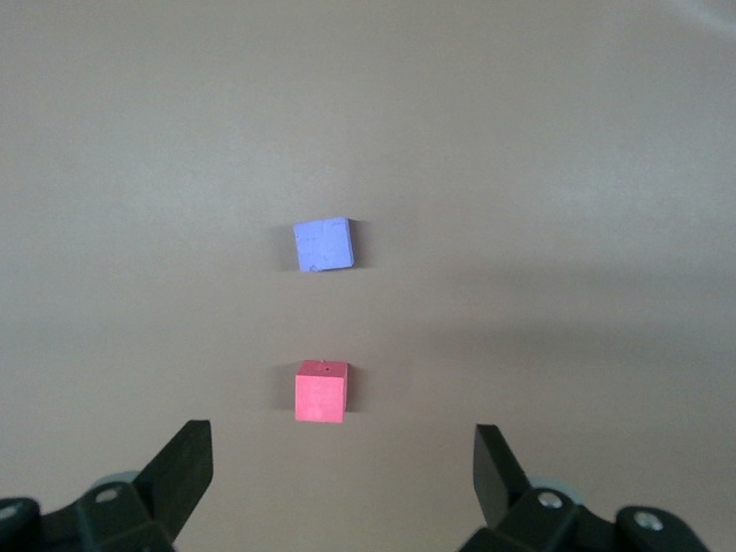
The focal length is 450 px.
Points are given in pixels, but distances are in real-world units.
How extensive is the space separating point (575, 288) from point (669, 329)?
5.52 inches

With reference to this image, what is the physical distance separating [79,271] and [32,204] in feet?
0.349

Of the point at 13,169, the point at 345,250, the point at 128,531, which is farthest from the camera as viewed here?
the point at 13,169

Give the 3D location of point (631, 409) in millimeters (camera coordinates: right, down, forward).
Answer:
(356, 176, 604)

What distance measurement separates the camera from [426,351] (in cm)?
60.0

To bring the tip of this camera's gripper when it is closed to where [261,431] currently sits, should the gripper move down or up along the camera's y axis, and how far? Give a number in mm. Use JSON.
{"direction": "down", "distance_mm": 148}

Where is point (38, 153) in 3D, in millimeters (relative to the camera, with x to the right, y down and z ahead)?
(-436, -167, 578)

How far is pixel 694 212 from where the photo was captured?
57.0 centimetres

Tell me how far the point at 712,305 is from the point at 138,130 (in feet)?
2.579

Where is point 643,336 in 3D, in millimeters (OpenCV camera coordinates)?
(363, 74, 591)

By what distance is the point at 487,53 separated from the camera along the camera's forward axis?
1.812 ft

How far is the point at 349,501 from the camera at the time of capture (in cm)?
62.9

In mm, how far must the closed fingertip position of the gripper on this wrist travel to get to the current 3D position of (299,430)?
485

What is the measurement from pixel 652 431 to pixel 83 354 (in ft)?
2.596

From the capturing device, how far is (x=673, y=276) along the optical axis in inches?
22.86

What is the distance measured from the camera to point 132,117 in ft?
1.871

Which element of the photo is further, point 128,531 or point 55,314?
point 55,314

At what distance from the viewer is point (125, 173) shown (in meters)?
0.579

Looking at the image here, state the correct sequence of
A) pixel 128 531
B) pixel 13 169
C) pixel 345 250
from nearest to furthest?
pixel 128 531
pixel 345 250
pixel 13 169

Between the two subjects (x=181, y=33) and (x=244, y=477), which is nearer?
(x=181, y=33)

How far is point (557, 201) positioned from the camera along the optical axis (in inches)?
22.54

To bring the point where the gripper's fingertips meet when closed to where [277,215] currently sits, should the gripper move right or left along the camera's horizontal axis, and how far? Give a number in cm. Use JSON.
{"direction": "left", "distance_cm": 11.2}

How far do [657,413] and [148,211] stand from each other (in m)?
0.737

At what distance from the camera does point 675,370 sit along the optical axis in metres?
0.596

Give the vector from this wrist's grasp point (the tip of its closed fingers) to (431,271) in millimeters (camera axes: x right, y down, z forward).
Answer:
(89, -74, 423)

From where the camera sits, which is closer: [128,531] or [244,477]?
[128,531]

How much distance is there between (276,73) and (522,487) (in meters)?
0.569
